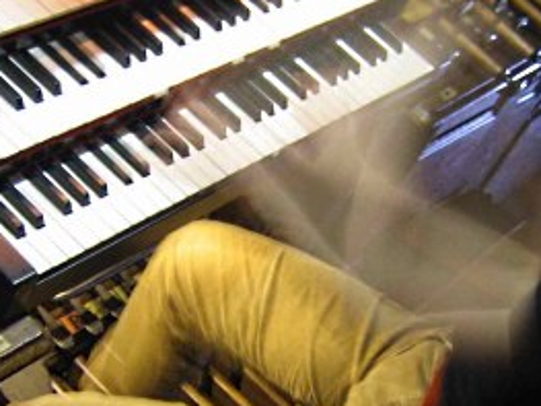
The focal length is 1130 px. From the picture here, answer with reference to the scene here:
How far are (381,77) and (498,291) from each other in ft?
2.08

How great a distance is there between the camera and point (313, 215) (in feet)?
9.26

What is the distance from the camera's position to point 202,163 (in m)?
2.41

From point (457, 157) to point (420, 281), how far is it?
0.58 m

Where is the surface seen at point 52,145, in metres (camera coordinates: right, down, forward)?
(-0.42, -0.11, 2.19)

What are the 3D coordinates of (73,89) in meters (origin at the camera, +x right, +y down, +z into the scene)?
(-0.39, -0.22, 2.25)

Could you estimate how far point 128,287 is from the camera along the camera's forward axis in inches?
93.3

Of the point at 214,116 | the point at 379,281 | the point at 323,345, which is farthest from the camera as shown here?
the point at 379,281

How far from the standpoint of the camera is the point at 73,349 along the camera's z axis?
225cm

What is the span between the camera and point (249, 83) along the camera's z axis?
103 inches

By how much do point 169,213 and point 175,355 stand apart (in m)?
0.29

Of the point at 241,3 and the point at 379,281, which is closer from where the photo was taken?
the point at 241,3

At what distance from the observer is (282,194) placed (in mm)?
2628

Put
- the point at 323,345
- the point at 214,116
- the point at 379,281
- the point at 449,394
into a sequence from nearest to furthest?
the point at 449,394 < the point at 323,345 < the point at 214,116 < the point at 379,281

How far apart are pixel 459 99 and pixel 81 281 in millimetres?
1259

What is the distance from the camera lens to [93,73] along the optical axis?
7.55ft

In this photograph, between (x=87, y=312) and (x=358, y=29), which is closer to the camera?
(x=87, y=312)

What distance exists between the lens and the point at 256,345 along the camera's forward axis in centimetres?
216

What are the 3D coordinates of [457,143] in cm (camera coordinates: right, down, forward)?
(56, -18, 339)

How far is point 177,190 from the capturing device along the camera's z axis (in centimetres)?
233

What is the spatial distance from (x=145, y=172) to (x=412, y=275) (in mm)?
1079

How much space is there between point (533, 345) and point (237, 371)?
90 cm
